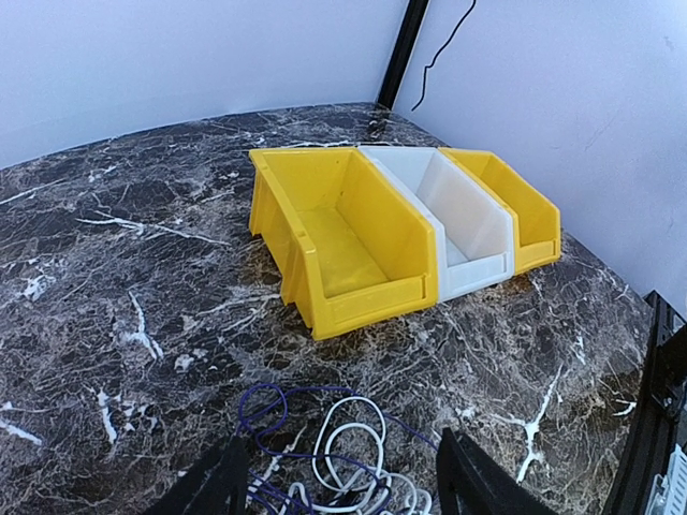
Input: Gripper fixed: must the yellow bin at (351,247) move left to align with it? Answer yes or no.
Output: Yes.
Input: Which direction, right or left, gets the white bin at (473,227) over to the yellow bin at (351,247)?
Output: left
